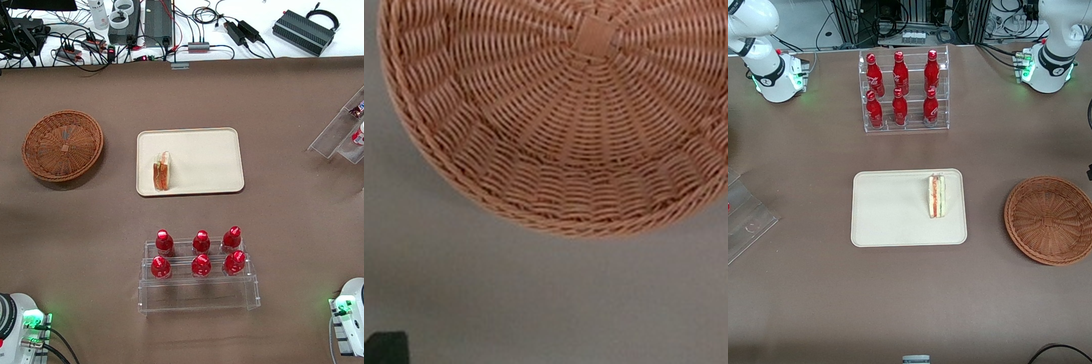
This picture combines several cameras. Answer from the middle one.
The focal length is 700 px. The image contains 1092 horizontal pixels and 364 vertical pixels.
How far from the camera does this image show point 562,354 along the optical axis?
0.644m

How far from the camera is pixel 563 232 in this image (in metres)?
0.538

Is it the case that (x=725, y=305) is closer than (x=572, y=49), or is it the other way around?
(x=572, y=49)

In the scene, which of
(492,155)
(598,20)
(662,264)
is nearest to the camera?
(598,20)

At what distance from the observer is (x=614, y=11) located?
50.6cm

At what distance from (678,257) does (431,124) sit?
236 mm

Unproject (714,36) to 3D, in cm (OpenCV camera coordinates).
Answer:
(12.7, -11.0, 51.0)

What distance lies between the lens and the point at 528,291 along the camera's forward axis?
62.3 cm

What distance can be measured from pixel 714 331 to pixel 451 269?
238 mm

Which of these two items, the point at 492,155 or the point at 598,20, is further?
the point at 492,155

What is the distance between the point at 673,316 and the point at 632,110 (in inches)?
7.87

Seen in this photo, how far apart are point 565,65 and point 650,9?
0.076 meters

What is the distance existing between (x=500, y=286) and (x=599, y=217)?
0.130 metres

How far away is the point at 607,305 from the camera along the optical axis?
0.622 m

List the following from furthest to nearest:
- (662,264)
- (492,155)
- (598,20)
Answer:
(662,264) → (492,155) → (598,20)

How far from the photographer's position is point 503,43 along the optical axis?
0.529 m

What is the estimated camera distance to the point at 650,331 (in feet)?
2.062

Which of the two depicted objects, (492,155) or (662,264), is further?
(662,264)

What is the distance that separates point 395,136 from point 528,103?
0.113 meters

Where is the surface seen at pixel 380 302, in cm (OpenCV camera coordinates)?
(-13.7, 10.1, 63.8)

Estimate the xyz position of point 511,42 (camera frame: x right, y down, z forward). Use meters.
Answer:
(-0.024, -0.105, 0.526)

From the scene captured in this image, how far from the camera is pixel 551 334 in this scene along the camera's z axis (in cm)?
63.7

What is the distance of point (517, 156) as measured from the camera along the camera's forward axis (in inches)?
21.96
